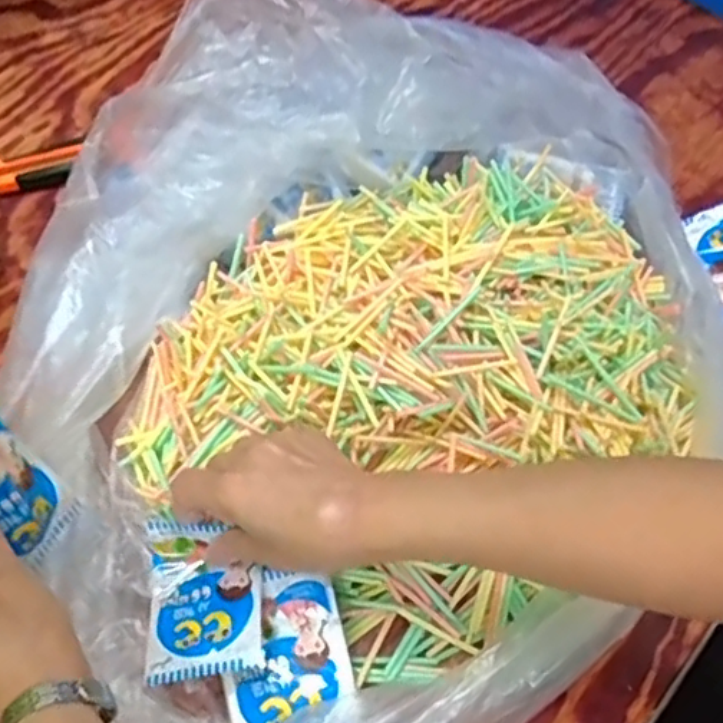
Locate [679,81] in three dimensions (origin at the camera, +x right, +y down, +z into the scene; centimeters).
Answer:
(30.8, -27.1, 78.3)

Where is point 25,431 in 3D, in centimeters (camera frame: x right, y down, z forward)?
(-20.9, 4.4, 50.2)

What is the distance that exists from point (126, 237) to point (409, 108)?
0.223 metres

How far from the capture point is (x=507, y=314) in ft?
1.791

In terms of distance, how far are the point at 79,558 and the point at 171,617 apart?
0.077 metres

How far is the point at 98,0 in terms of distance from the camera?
2.703ft

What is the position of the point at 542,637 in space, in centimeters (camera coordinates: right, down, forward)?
(10.2, 15.6, 44.3)

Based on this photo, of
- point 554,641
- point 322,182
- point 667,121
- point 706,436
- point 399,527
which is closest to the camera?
point 399,527

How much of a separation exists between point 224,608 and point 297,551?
0.243 ft

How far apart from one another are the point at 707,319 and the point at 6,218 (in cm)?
54.9

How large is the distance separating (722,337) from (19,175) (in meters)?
0.560

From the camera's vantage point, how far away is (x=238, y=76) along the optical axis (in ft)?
1.836

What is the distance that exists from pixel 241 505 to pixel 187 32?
379 millimetres

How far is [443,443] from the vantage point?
0.529 meters

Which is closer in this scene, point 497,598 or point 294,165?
point 497,598

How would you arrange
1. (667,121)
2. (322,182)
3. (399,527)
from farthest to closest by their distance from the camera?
(667,121) > (322,182) > (399,527)

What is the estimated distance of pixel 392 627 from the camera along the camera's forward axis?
0.476 meters

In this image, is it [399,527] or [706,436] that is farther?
[706,436]

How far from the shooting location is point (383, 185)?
2.113ft

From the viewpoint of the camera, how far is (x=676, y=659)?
18.64 inches

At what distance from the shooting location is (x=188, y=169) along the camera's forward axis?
590mm

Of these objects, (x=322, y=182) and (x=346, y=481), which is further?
(x=322, y=182)

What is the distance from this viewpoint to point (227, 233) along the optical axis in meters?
0.591
